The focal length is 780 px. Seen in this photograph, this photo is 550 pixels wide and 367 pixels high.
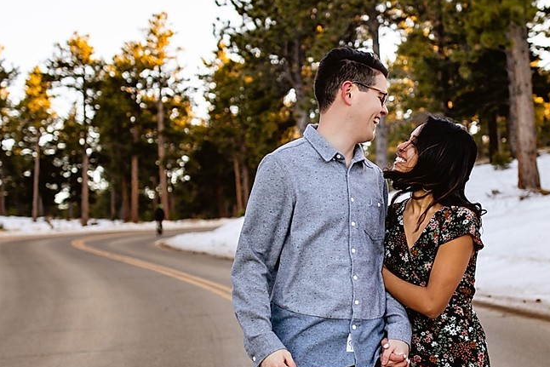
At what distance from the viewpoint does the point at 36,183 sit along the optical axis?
64.6 m

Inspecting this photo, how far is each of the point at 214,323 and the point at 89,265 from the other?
37.5 ft

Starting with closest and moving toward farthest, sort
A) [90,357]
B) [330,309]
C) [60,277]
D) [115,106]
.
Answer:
1. [330,309]
2. [90,357]
3. [60,277]
4. [115,106]

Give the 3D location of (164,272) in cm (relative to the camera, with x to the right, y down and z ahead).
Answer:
(-267, 217, 1925)

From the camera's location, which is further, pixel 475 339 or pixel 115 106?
pixel 115 106

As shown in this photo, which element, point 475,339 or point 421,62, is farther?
point 421,62

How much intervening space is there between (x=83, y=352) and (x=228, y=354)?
6.39ft

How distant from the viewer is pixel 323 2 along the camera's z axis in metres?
29.1

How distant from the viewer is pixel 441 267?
9.00 ft

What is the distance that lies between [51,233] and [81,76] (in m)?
22.4

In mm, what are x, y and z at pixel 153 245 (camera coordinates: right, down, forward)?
(-4719, 2454, 31013)

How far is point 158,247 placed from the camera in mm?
29876

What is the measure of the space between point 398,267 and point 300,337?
0.47m

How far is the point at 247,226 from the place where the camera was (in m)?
2.80

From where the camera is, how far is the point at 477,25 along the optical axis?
20408 mm

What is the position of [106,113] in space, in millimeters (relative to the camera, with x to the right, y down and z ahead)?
(-12517, -5193, 59852)

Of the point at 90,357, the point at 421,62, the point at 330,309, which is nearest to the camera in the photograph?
the point at 330,309

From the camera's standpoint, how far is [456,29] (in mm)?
24305

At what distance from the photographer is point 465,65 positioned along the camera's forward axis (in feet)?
96.9

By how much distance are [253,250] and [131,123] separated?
59803mm

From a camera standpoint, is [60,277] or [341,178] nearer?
[341,178]

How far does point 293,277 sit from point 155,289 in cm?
1327

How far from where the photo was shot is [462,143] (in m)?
2.86
